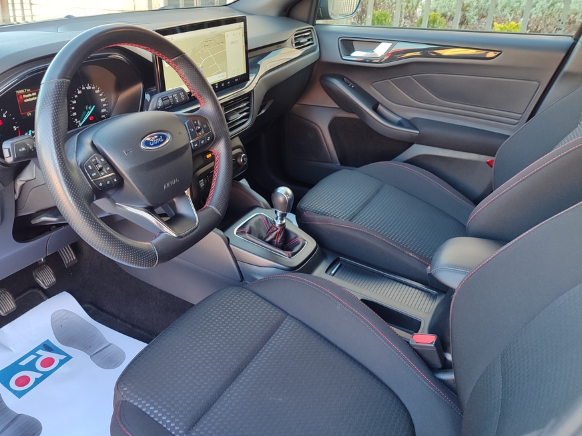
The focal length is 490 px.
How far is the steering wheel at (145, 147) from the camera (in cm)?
76.6
